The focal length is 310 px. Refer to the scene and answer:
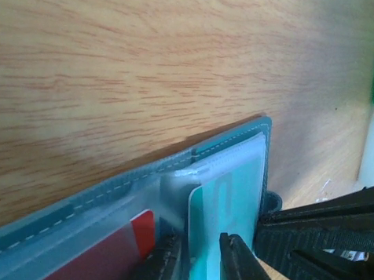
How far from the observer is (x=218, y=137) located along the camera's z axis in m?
0.112

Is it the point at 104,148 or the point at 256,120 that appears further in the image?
the point at 256,120

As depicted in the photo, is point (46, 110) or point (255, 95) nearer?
point (46, 110)

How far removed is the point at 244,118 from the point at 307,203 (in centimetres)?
14.6

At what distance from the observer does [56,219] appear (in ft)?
0.221

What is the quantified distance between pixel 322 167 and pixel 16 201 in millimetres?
237

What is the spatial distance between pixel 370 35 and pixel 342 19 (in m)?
0.100

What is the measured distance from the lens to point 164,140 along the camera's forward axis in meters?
0.092

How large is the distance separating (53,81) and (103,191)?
0.029 metres

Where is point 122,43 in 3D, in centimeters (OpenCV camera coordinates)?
(-1.5, -2.3, 7.2)

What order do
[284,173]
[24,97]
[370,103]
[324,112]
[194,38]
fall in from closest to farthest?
1. [24,97]
2. [194,38]
3. [284,173]
4. [324,112]
5. [370,103]

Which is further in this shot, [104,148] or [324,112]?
[324,112]

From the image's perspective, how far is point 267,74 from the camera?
0.133m

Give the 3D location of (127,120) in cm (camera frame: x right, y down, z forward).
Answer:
(-1.5, -0.5, 7.9)

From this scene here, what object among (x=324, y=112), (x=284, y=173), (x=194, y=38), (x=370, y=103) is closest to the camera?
(x=194, y=38)

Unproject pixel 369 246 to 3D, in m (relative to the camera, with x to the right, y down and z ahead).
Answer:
(0.070, 0.041, 0.113)

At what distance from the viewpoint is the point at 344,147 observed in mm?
302

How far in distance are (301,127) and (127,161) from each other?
13.5cm

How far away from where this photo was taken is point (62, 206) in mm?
69

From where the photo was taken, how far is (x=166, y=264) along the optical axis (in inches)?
2.99

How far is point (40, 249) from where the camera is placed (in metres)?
0.063

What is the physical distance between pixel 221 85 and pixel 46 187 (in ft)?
0.217

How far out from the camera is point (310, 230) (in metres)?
0.124
